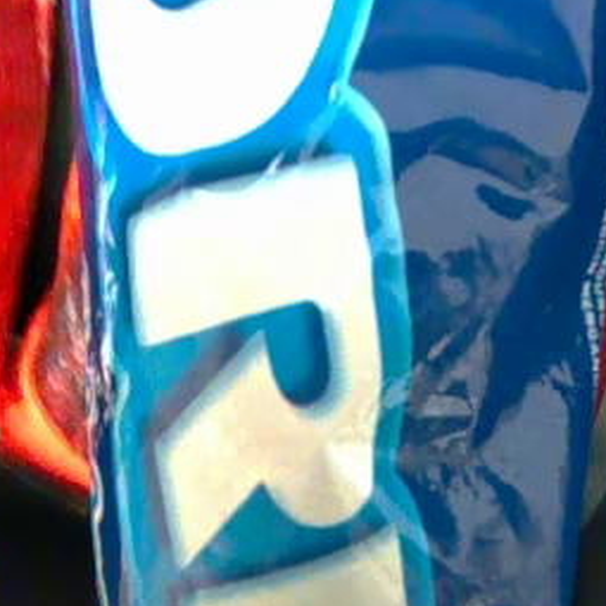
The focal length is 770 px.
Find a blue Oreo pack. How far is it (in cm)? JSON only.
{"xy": [348, 86], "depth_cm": 5.2}
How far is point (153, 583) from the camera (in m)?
0.058
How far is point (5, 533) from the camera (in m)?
0.146
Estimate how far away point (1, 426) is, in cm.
11.5
